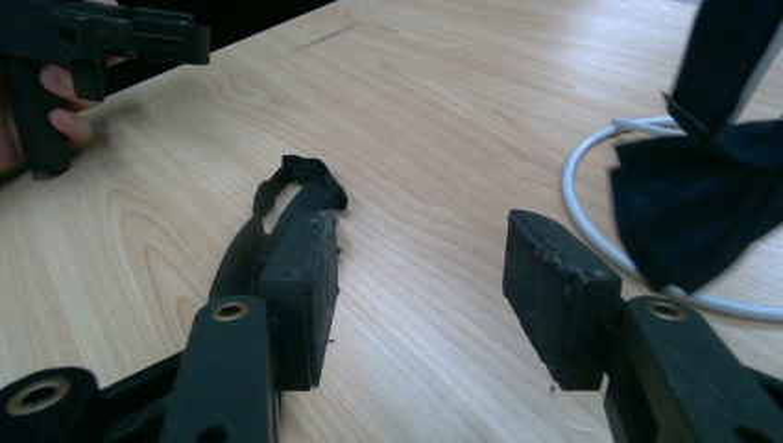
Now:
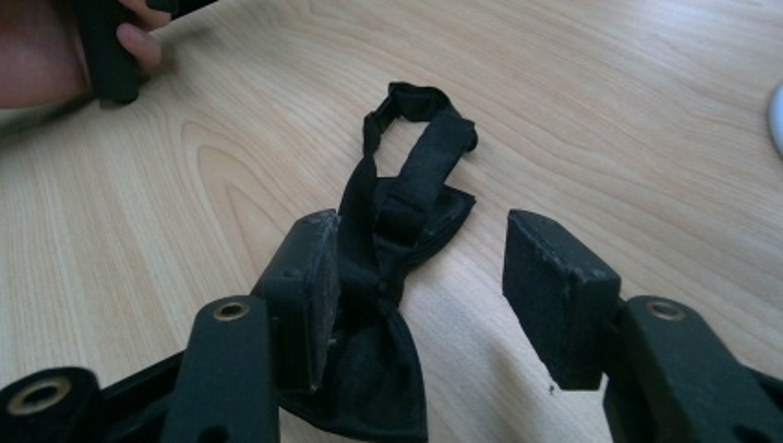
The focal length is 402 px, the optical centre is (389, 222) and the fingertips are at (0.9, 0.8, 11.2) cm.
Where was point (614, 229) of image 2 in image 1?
[443, 267]
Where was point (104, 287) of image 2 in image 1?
[26, 339]
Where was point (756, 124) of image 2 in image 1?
[555, 181]
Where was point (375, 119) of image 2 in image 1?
[268, 185]
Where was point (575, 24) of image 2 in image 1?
[441, 101]
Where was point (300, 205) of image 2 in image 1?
[204, 259]
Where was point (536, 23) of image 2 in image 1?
[412, 99]
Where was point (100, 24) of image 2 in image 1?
[34, 110]
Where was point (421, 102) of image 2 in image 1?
[308, 170]
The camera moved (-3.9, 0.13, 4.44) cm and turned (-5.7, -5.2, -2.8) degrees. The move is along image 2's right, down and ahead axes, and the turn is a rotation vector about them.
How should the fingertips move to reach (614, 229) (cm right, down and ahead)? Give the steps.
In image 1: (443, 267)
Lens distortion: small
Without the rotation = (443, 267) rotated by (5.7, 5.2, 2.8) degrees = (479, 231)
Disparity in x = 479 − 614 = -135 px
Pixels from centre = 479 − 389 = 90 px
Depth = (focal length × move right − pixels from centre × move ahead) / disparity = (402 × (-3.9) − 90 × 4.44) / (-135) = (-1567.8 − 399.6) / (-135) = -1967.4 / (-135) = 14.6 cm
Right of the camera = (x − centre x) × depth / focal length = (614 − 389) × 14.6 / 402 = 8.2 cm
Down from the camera = (y − centre y) × depth / focal length = (229 − 222) × 14.6 / 402 = 0.3 cm
Offset = (right, down, depth) − fingertips = (8.2, 0.3, 14.6) − (0.9, 0.8, 11.2) = (7.3, -0.5, 3.4) cm
Between the fingers? no
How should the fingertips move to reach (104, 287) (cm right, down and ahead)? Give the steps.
In image 1: (26, 339)
Lens distortion: small
Without the rotation = (26, 339) rotated by (5.7, 5.2, 2.8) degrees = (90, 275)
Disparity in x = 90 − 104 = -14 px
Pixels from centre = 90 − 389 = -299 px
Depth = (focal length × move right − pixels from centre × move ahead) / disparity = (402 × (-3.9) − (-299) × 4.44) / (-14) = (-1567.8 − (-1327.56)) / (-14) = -240.24 / (-14) = 17.2 cm
Right of the camera ≈ -12.4 cm
Down from the camera ≈ 2.8 cm
Offset = (right, down, depth) − fingertips = (-12.4, 2.8, 17.2) − (0.9, 0.8, 11.2) = (-13.3, 2.0, 6.0) cm
Between the fingers? no
